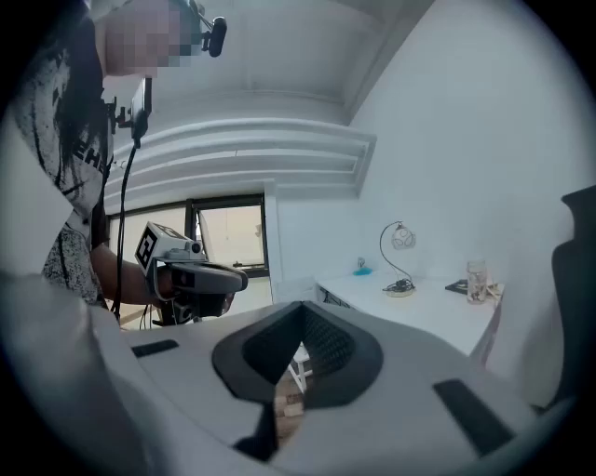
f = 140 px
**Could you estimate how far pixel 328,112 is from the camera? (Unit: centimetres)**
Along the camera's viewing axis, pixel 328,112 is 138.0 centimetres out.

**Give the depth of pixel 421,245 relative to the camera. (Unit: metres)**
Pixel 421,245 is at a depth of 0.811 metres.

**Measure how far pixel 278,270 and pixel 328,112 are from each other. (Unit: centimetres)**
distance from pixel 278,270 to pixel 328,112 is roughly 189.0 centimetres

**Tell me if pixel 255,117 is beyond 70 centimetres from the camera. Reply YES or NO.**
YES

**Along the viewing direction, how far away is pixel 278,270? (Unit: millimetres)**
The camera is separated from pixel 278,270 by 1232 millimetres.

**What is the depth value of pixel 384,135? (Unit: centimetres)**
The camera is separated from pixel 384,135 by 96.7 centimetres.

